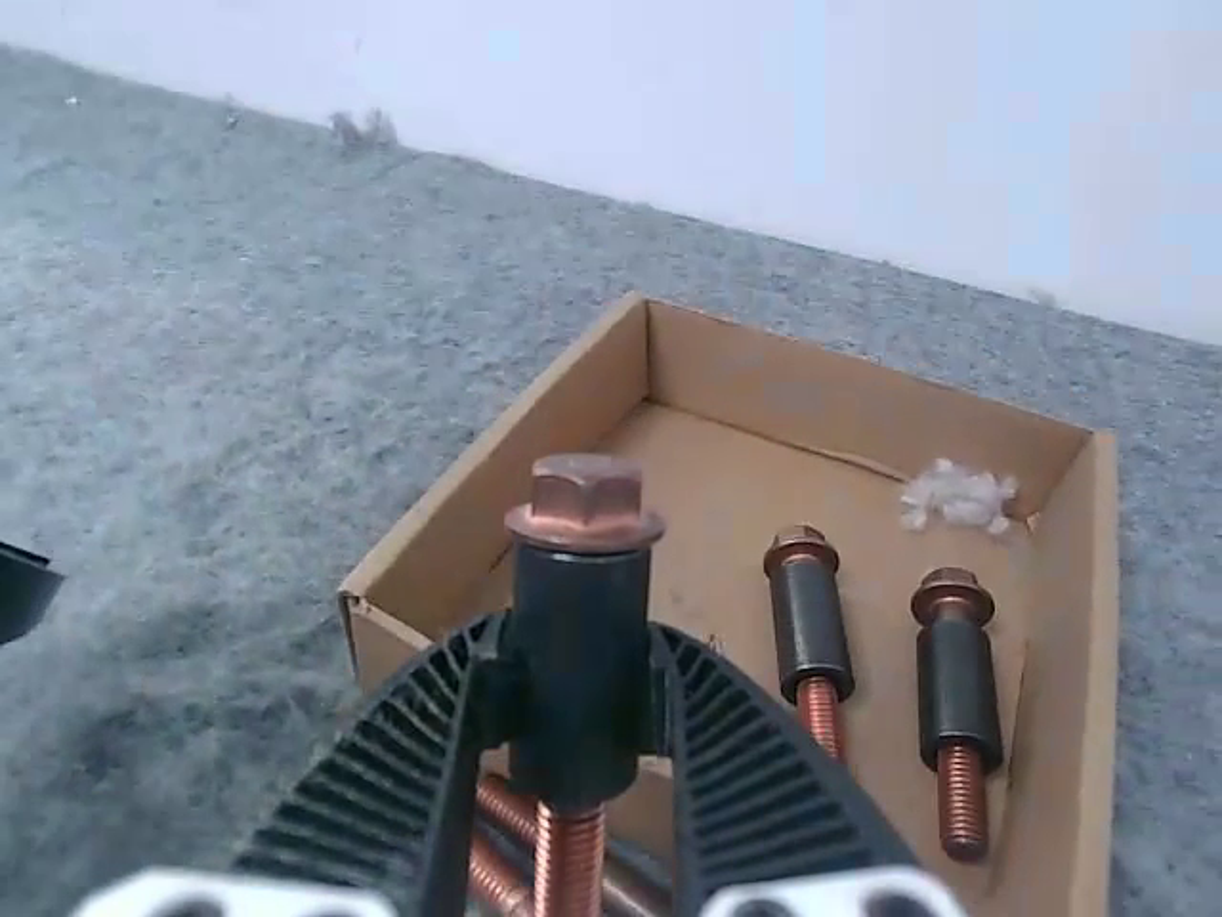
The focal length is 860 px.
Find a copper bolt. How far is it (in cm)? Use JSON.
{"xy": [493, 879], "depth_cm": 17.8}
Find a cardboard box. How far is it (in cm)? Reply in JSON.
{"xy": [757, 430], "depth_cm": 30.1}
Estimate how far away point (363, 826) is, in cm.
8.2
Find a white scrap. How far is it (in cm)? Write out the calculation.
Location: (951, 491)
Endpoints: (957, 524), (960, 467)
Apparent size = sqrt((960 - 957)^2 + (524 - 467)^2) = 57 px
True size: about 1.8 cm
Distance from the camera = focal length * true size / apparent size = 860 * 1.8 / 57 = 27.2 cm
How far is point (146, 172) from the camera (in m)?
0.445
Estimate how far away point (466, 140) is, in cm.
47.8
